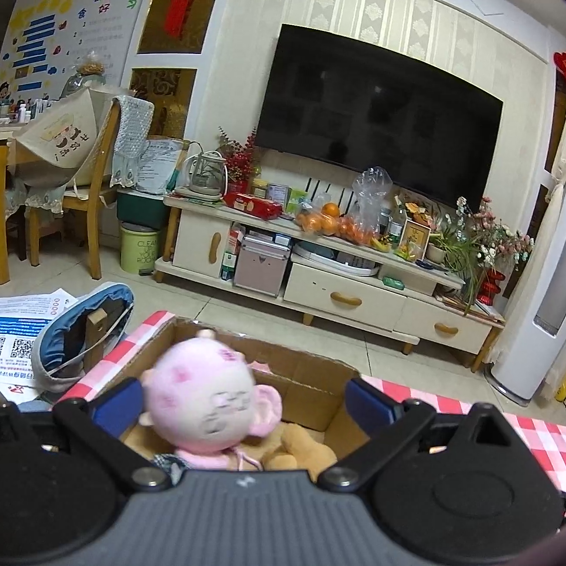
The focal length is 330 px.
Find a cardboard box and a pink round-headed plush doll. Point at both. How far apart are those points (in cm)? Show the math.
Cardboard box: at (311, 384), depth ≈ 31.8 cm
Pink round-headed plush doll: at (204, 402), depth ≈ 23.7 cm
Difference across the image ≈ 9.7 cm
Depth difference = 31.8 - 23.7 = 8.1 cm
Distance = √(difference across the image² + depth difference²) = √(9.7² + 8.1²) = 12.6 cm
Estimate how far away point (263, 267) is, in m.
1.29
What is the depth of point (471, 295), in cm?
117.6
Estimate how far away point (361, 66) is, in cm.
107.3
